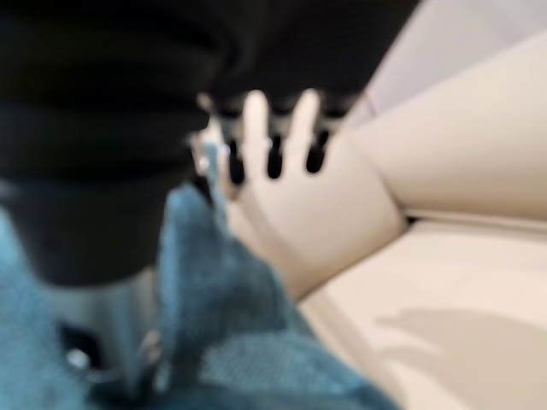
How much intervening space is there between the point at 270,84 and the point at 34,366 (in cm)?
12.5

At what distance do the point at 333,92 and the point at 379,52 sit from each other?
0.69 inches

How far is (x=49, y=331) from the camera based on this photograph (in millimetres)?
99

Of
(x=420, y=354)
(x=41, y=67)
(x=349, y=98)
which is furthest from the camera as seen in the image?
(x=420, y=354)

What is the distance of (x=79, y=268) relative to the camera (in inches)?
2.75

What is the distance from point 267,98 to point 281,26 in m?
0.031

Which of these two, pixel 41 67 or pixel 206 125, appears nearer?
pixel 41 67

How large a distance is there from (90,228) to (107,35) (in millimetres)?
40

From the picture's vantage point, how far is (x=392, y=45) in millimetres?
74

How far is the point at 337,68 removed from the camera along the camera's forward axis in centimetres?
8.0

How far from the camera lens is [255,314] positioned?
14.5 centimetres

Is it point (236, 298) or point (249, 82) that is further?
point (236, 298)

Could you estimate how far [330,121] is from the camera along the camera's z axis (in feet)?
0.372

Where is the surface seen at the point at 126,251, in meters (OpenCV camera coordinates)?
(-0.037, 0.009, 0.075)

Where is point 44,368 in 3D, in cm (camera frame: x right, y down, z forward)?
(-7.6, 5.3, 9.5)

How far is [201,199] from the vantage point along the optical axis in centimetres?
18.8

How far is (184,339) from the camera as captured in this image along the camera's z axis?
12.3 cm

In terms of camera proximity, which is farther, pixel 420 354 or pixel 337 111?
pixel 420 354

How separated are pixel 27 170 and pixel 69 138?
0.039ft

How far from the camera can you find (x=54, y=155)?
0.166ft

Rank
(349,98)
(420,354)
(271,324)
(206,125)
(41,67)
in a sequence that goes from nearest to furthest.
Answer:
(41,67) < (206,125) < (349,98) < (271,324) < (420,354)

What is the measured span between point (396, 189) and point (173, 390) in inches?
25.80

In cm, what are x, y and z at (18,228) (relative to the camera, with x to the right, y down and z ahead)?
(-5.4, 0.2, 6.0)
